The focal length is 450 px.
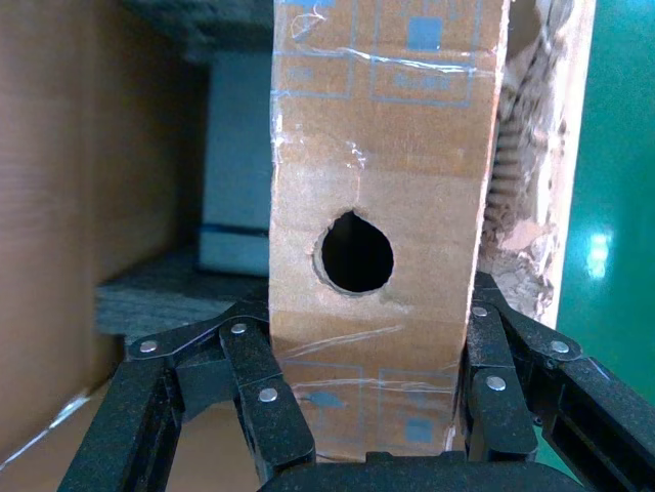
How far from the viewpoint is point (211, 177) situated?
1.523ft

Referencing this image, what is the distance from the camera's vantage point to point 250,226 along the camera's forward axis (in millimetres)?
466

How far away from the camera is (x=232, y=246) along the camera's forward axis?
459mm

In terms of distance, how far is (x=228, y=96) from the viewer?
0.45 meters

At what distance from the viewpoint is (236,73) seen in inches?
17.38

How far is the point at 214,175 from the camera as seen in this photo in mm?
464

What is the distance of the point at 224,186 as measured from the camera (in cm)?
46.4
